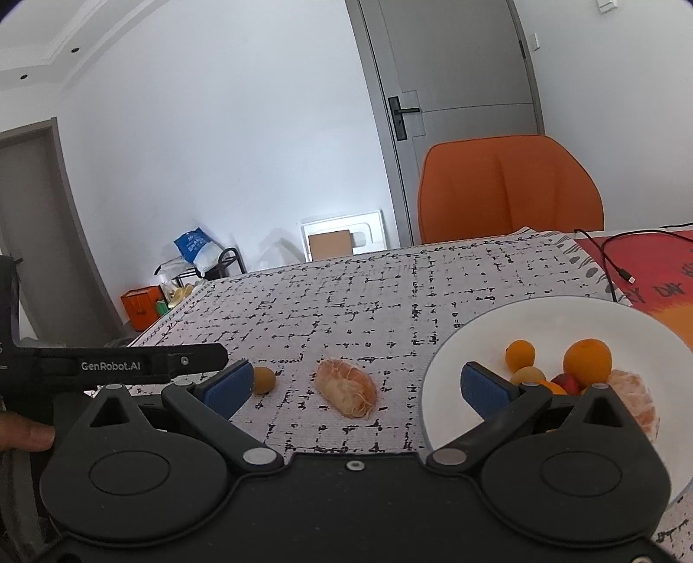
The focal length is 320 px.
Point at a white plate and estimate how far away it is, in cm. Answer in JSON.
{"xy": [624, 327], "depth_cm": 18.9}
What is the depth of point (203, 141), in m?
1.676
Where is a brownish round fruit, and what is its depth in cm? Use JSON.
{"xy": [265, 380], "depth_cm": 27.4}
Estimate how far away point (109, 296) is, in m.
2.282
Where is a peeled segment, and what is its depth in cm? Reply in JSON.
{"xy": [342, 383], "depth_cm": 24.7}
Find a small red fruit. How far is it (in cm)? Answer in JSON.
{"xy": [564, 380], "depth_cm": 17.3}
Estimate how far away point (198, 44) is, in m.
1.379
